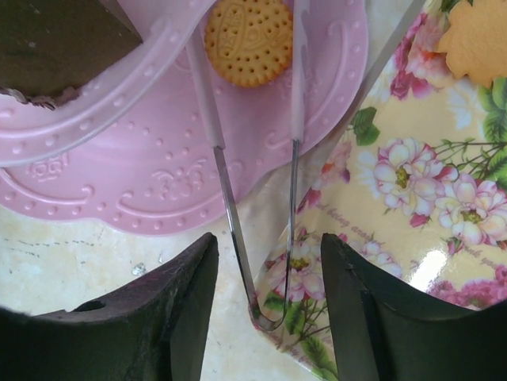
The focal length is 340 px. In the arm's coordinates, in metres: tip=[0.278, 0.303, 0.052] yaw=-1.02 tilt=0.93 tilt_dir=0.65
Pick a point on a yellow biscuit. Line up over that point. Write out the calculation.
Yellow biscuit: pixel (249, 28)
Spot straight below the gripper: (278, 236)
Error right in the image ≈ -0.015 m
Error up in the image ≈ 0.105 m
Image right, in the arm's axes = (cos(yaw), sin(yaw)) = (cos(-1.02), sin(-1.02)) = (0.523, -0.852)
Image up, in the arm's axes = (-sin(yaw), cos(yaw)) = (0.852, 0.523)
Move = error right × image right + error up × image up = -0.015 × (0.523, -0.852) + 0.105 × (0.852, 0.523) = (0.082, 0.068) m
Goal = tip + move = (0.278, 0.303) + (0.082, 0.068) = (0.360, 0.371) m
Length of the move = √(0.082² + 0.068²) = 0.107 m
Lined up before moving (within 0.02 m)? 0.107 ≥ 0.02, so no
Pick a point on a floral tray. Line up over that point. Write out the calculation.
Floral tray: pixel (463, 190)
Spot straight below the gripper: (278, 236)
Error right in the image ≈ 0.092 m
Error up in the image ≈ 0.023 m
Image right, in the arm's axes = (cos(yaw), sin(yaw)) = (cos(-1.02), sin(-1.02)) = (0.523, -0.852)
Image up, in the arm's axes = (-sin(yaw), cos(yaw)) = (0.852, 0.523)
Move = error right × image right + error up × image up = 0.092 × (0.523, -0.852) + 0.023 × (0.852, 0.523) = (0.068, -0.066) m
Goal = tip + move = (0.278, 0.303) + (0.068, -0.066) = (0.346, 0.237) m
Length of the move = √(0.068² + (-0.066)²) = 0.095 m
Lined up before moving (within 0.02 m)? 0.095 ≥ 0.02, so no
